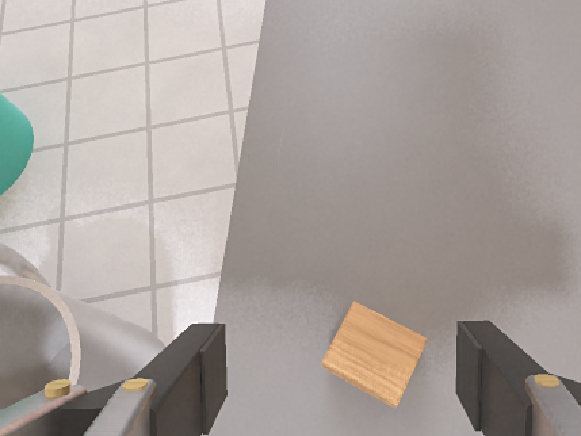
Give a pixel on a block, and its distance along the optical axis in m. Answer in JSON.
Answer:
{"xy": [374, 354], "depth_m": 0.205}

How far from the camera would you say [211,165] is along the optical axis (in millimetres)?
293

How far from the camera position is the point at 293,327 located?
0.811 feet

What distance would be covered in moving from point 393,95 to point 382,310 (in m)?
0.130

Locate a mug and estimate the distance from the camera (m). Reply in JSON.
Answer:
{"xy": [11, 343], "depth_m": 0.230}

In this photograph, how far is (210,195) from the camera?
285 mm

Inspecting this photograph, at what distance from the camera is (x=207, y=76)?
32.0 centimetres

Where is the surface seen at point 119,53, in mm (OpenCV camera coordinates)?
(-111, -108, 339)

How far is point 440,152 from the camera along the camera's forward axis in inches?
10.67

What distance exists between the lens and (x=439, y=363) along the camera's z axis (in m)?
0.228

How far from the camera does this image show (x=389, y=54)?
0.303 metres

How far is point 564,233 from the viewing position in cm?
24.1

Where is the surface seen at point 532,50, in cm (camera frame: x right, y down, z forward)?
(14.8, -10.3, 28.7)
